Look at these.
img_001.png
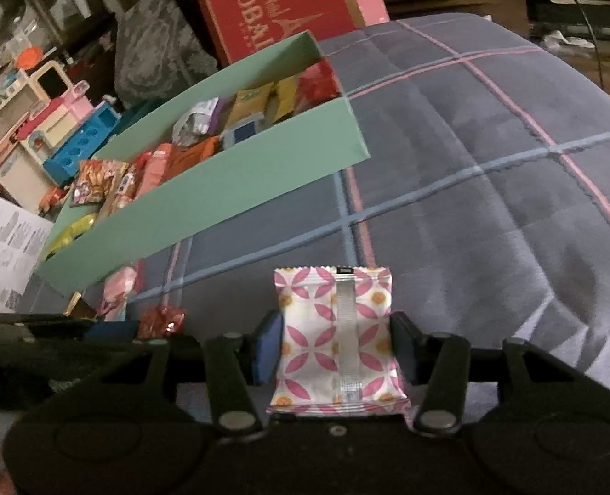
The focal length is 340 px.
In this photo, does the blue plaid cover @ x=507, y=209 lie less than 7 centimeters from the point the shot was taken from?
No.
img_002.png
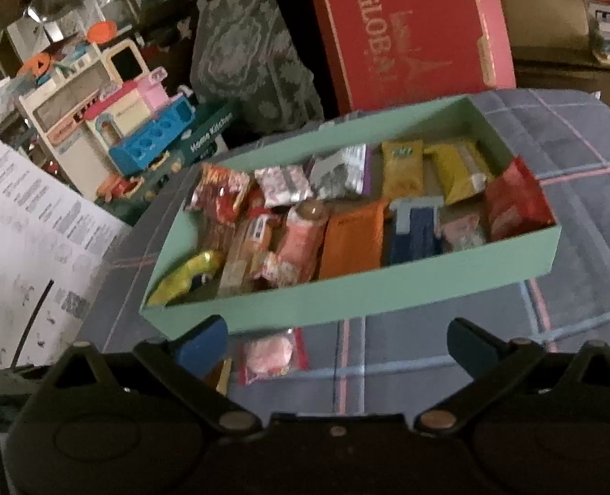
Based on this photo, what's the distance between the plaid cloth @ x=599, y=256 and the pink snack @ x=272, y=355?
The 3D distance between the plaid cloth @ x=599, y=256 and the pink snack @ x=272, y=355 comes to 30 centimeters.
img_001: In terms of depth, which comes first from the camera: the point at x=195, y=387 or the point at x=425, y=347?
Of the point at x=425, y=347 and the point at x=195, y=387, the one nearer the lens is the point at x=425, y=347.
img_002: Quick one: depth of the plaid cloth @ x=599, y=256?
Seen from the camera, the plaid cloth @ x=599, y=256 lies at a depth of 22 centimeters.
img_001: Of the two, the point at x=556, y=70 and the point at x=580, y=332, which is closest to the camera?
The nearer to the camera, of the point at x=556, y=70 and the point at x=580, y=332, is the point at x=580, y=332.
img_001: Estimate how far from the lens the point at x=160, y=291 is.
Relative to the camera, the point at x=160, y=291 sits at a depth of 27 centimeters.
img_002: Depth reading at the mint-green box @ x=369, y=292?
Relative to the camera, the mint-green box @ x=369, y=292 sits at a depth of 26 centimeters.
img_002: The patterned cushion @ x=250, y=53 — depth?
The camera depth at the patterned cushion @ x=250, y=53 is 91 centimeters.
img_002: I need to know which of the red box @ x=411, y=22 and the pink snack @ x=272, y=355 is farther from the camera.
Of the red box @ x=411, y=22 and the pink snack @ x=272, y=355, the one sitting further away is the red box.
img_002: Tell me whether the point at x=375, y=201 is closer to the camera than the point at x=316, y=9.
Yes.
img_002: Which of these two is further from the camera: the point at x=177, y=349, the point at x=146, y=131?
Depth comparison of the point at x=177, y=349 and the point at x=146, y=131: the farther is the point at x=146, y=131.
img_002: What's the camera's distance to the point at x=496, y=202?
In camera coordinates, the point at x=496, y=202 has a depth of 25 centimeters.
